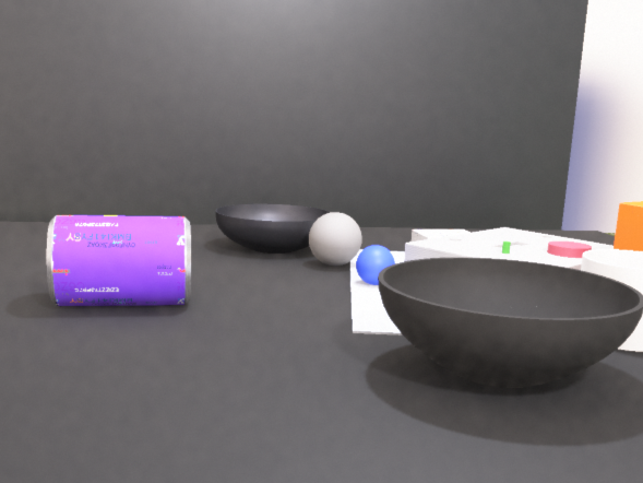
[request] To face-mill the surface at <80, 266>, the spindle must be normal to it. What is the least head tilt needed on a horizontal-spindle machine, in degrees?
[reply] 5°
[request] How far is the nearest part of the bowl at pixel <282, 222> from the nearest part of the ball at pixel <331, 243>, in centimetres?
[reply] 1.4 cm
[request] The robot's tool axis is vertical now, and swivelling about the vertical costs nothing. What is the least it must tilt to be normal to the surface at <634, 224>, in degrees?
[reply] 90°
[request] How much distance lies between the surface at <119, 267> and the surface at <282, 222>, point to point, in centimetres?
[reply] 26.3 cm
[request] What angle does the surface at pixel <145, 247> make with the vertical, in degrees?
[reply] 29°
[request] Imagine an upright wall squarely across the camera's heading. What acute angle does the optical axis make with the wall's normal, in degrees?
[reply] 10°
